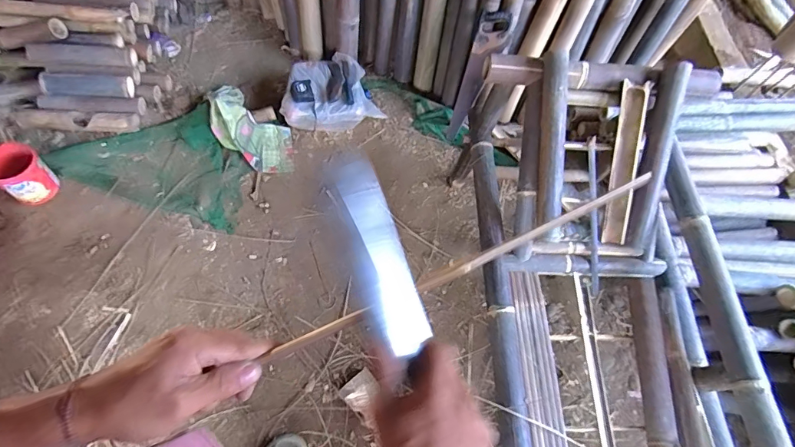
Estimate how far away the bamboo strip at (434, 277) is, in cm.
38.5
